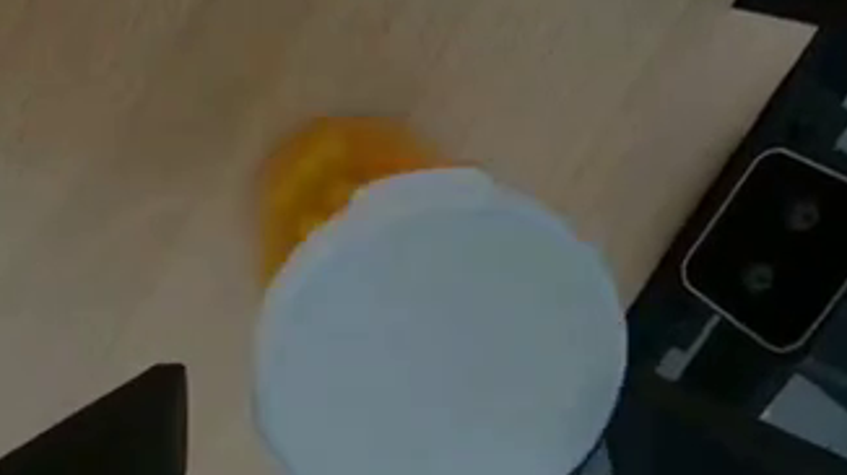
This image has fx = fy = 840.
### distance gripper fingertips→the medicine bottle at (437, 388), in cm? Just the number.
1.5

